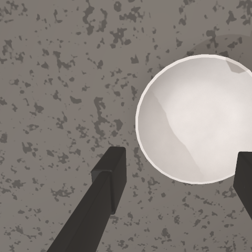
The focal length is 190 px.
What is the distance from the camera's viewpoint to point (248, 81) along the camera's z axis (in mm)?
182

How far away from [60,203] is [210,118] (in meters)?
0.26

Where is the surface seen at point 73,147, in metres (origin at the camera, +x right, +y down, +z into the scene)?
(-0.070, 0.030, 0.279)

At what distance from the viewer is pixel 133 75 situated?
0.24 meters

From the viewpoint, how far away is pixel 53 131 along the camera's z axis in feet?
0.91

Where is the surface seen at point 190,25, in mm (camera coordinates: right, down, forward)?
(75, -117, 207)

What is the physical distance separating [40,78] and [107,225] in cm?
23.5

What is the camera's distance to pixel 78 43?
238 millimetres

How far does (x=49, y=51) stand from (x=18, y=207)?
24.1 centimetres

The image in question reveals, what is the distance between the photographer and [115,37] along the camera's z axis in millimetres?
228

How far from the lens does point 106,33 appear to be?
9.01 inches

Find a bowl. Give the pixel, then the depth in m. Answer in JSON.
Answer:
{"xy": [201, 118], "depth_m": 0.229}

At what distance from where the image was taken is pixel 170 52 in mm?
220

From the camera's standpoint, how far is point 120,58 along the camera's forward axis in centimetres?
23.3

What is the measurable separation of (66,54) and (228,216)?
32.2cm
